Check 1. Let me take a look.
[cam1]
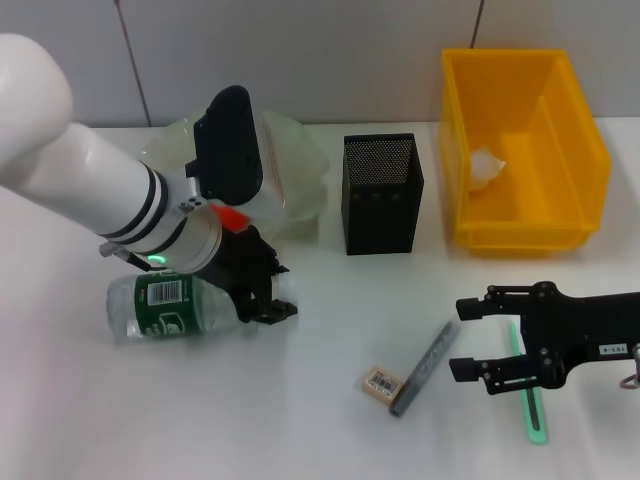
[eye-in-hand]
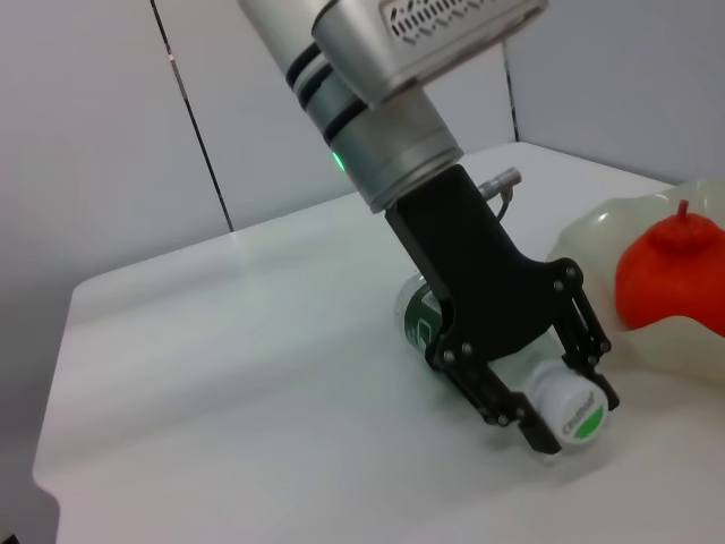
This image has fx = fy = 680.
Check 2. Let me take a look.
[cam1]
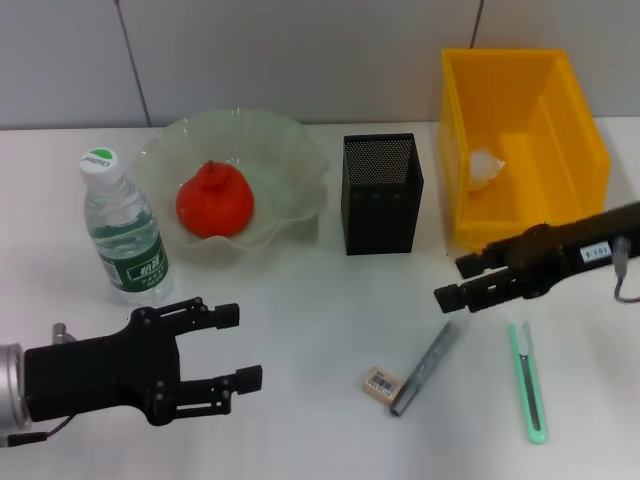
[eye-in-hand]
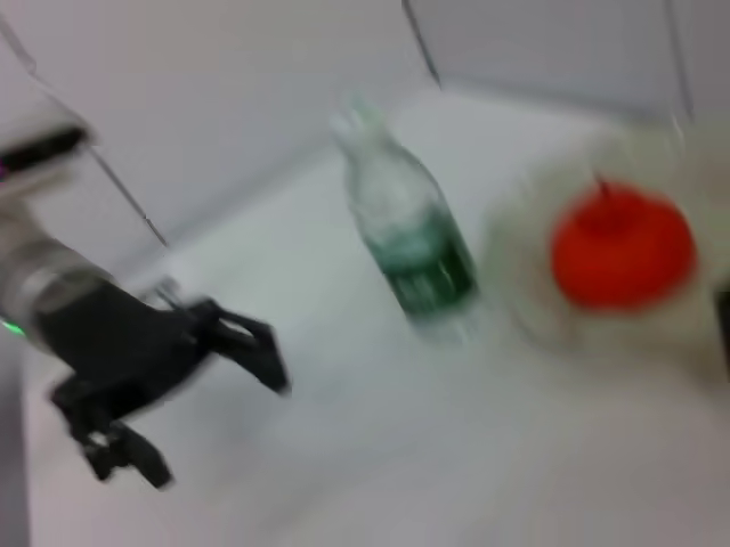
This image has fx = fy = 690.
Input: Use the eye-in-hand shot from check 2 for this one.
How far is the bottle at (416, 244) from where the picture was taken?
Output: About 43.8 cm
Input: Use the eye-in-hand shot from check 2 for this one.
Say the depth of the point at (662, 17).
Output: About 53.7 cm
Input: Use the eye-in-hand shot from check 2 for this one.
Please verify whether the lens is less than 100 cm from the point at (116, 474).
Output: Yes
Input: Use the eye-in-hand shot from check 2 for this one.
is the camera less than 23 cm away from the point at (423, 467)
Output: No
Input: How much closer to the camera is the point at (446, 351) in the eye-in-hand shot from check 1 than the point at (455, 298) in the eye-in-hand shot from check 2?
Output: 13.0 cm
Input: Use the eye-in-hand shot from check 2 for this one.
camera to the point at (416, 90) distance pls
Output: About 89.2 cm
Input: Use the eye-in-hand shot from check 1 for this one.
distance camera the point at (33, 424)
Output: About 89.6 cm
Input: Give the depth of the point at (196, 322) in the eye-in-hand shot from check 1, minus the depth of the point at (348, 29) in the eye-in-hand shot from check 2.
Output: -20.0 cm
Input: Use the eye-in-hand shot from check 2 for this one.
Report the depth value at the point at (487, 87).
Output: About 80.6 cm
